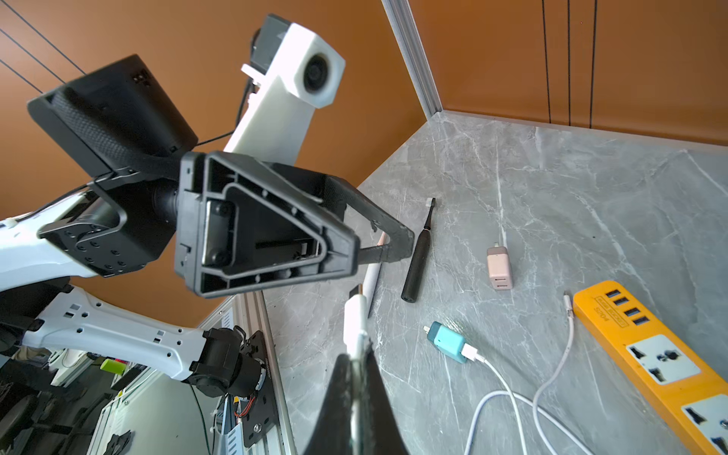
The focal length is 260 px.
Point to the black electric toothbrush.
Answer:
(417, 256)

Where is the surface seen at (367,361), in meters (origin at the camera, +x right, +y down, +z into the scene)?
(0.004, 0.044, 0.087)

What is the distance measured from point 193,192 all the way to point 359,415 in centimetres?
11.1

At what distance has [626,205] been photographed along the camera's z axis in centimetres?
35.8

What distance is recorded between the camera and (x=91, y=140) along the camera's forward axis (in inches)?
5.91

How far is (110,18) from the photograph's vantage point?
0.45 meters

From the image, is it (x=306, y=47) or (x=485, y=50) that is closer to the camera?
(x=306, y=47)

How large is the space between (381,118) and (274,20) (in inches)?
25.49

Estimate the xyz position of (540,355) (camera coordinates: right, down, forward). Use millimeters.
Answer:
(224, 151, 309)

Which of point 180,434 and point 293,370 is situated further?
point 180,434

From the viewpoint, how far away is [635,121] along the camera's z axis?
0.42 m

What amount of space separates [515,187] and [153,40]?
73.1cm

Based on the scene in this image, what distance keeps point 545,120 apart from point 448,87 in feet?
0.88

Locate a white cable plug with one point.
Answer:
(354, 318)

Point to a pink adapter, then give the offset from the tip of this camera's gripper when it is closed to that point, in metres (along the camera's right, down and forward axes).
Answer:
[499,268], offset (0.200, 0.009, 0.261)

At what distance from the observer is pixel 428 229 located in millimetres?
505

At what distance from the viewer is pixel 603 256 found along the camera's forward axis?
337 millimetres

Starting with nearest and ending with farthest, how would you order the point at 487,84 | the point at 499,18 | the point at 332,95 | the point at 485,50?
the point at 332,95 → the point at 499,18 → the point at 485,50 → the point at 487,84

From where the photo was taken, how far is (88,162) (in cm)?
16.3

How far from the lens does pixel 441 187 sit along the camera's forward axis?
0.57 metres
